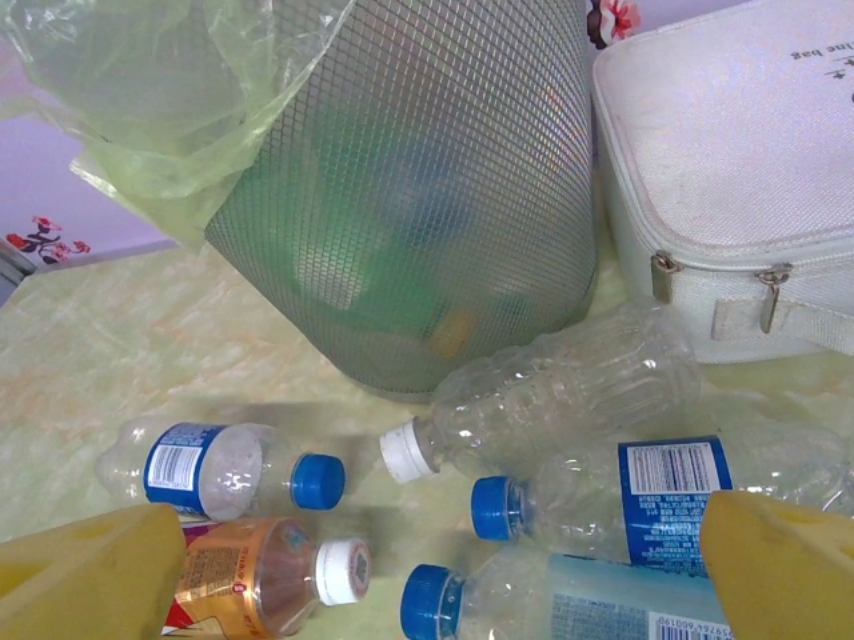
To retreat from the orange-labelled bottle at pixel x=260, y=567, should a gripper at the image's centre head right or left in the picture?
right
In Hebrew reading order, which of the orange-labelled bottle at pixel x=260, y=567 or the white cap at pixel x=407, y=451 would be read last?
the orange-labelled bottle
